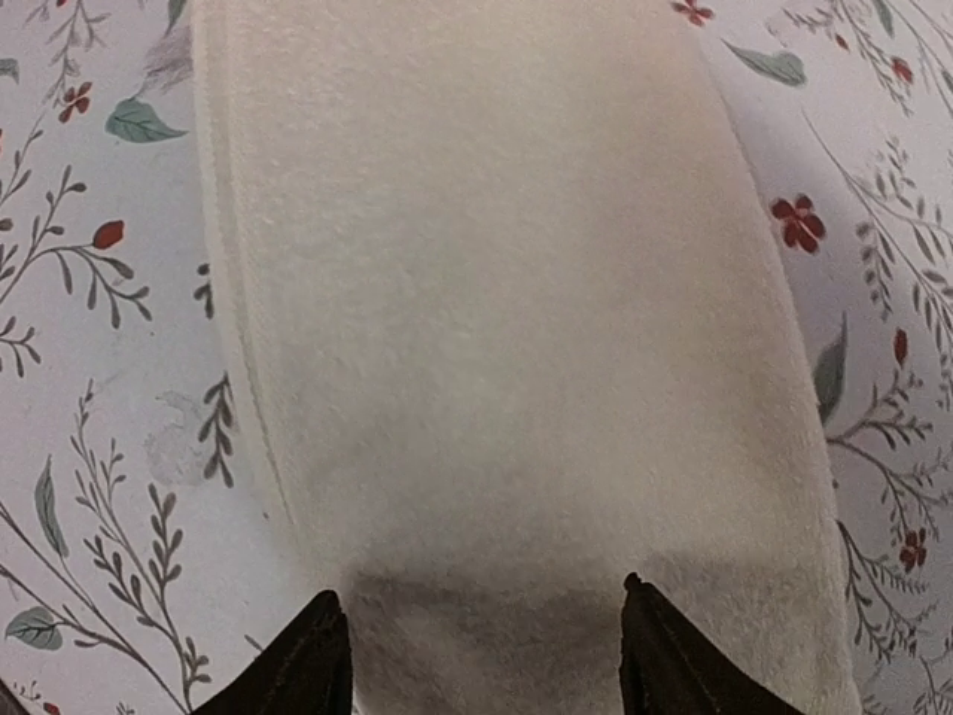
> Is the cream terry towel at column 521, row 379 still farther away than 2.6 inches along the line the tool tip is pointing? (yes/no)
no
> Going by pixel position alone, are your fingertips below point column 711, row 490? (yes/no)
yes
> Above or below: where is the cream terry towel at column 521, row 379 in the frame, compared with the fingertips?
above
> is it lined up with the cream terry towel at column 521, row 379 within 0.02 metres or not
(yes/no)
no
